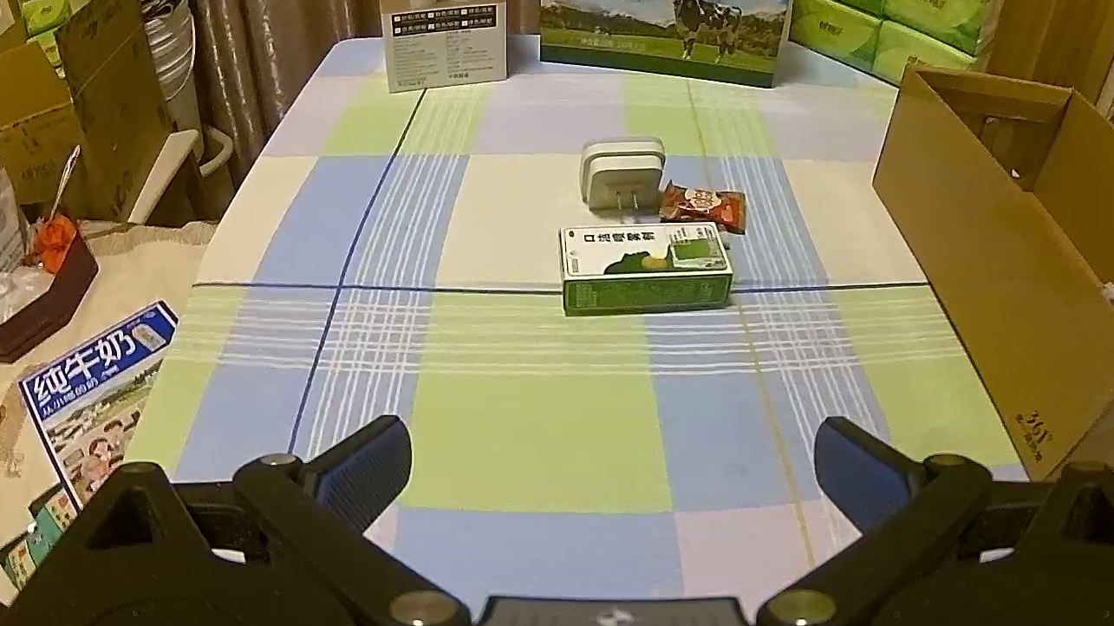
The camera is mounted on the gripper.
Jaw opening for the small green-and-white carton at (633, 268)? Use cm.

Roughly 6.3cm.

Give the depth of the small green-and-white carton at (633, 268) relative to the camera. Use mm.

Roughly 427mm.

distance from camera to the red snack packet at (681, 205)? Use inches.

Roughly 20.0in.

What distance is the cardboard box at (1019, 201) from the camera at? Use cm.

Roughly 35.4cm.

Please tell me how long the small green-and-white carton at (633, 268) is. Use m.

Roughly 0.114m.

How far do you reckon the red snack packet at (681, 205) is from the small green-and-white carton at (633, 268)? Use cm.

Roughly 10.4cm.

